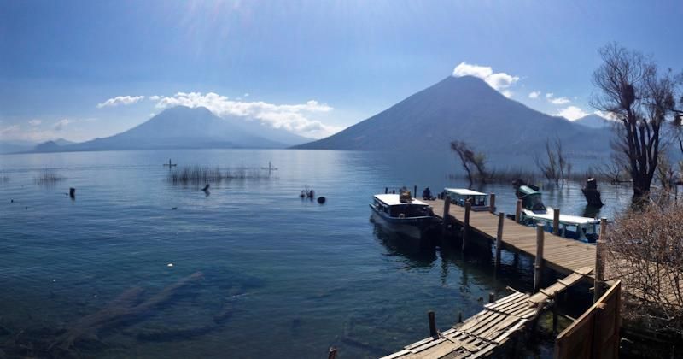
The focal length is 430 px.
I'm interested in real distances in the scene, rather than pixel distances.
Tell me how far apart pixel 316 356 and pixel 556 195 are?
57964mm

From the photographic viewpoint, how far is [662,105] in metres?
38.6

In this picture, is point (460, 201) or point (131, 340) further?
point (460, 201)

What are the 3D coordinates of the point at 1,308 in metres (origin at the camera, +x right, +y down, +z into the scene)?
(-15.54, 5.87, 19.56)

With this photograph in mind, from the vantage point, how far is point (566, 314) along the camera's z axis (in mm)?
17922

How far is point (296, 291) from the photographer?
2200cm

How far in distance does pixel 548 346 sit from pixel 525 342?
875 millimetres

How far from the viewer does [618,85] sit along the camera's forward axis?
4300cm

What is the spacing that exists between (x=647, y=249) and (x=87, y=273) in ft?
87.7

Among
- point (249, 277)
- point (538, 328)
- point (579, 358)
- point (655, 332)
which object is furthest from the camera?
point (249, 277)

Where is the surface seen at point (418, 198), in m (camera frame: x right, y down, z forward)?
(8.65, 2.15, 47.94)

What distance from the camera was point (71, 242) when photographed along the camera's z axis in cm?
3272

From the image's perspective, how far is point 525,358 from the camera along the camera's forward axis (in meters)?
14.8

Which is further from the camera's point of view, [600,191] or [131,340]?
[600,191]

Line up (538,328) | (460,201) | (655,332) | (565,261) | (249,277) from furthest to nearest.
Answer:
(460,201)
(249,277)
(565,261)
(538,328)
(655,332)

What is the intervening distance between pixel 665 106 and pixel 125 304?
4496 cm

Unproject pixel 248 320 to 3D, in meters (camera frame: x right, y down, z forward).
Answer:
(-4.01, 6.06, 18.38)

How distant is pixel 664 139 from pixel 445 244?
41526 mm

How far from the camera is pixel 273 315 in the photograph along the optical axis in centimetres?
1888

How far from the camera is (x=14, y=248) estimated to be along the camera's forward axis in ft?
102

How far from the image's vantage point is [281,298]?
20922mm

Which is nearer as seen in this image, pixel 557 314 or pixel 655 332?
pixel 655 332

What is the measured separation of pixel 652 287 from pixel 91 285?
80.3ft
